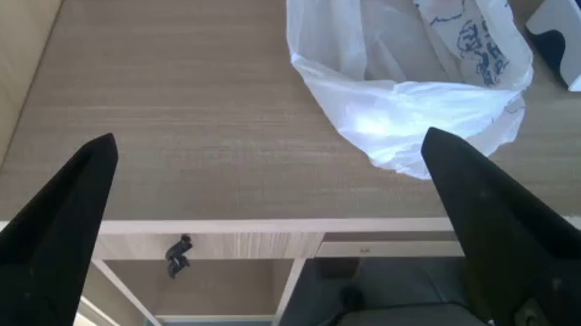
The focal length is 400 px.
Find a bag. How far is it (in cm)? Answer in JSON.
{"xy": [391, 27], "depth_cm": 48.3}
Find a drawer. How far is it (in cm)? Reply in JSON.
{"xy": [253, 245], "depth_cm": 43.9}
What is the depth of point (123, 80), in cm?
44.5
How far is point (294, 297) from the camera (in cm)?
100.8
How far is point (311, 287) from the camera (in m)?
1.019
